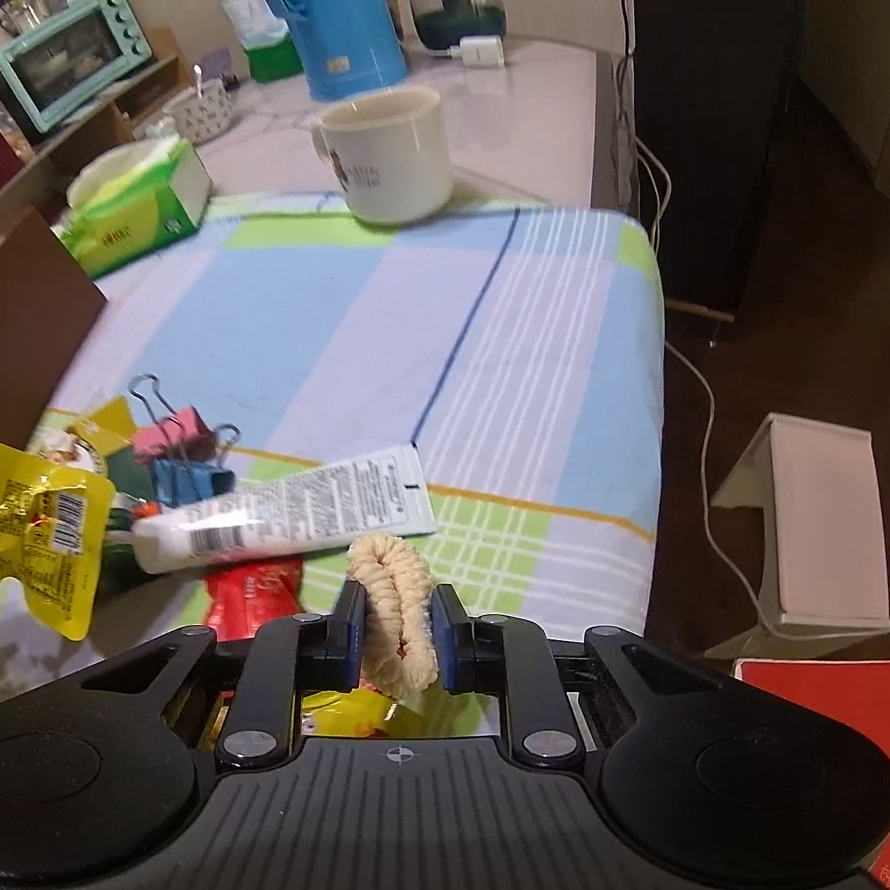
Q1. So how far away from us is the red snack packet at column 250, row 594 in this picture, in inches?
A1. It's 7.6 inches away.

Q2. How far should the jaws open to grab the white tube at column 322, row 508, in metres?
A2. The white tube at column 322, row 508: about 0.034 metres.

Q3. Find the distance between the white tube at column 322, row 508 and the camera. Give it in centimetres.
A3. About 22.4 centimetres from the camera.

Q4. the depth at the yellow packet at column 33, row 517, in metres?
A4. 0.174 metres.

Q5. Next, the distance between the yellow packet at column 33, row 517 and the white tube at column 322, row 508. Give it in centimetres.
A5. approx 12.8 centimetres

